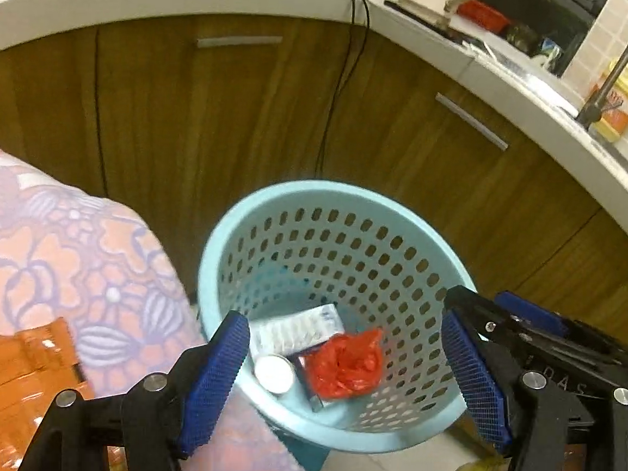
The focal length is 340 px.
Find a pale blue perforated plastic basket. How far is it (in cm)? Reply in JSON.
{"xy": [296, 246], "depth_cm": 39.0}
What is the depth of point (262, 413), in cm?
18.0
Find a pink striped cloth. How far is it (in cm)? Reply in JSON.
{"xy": [63, 261], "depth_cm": 14.0}
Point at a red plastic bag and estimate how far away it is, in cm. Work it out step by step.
Position in the image: (345, 367)
Opposite edges: (305, 372), (383, 359)
Size in pixels = √((383 - 305)² + (372 - 359)²) = 79 px
Physical size ≈ 9.9 cm
Depth = focal length · physical size / size in pixels = 340 · 9.9 / 79 = 42.6 cm
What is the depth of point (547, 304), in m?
0.511
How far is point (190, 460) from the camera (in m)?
0.113
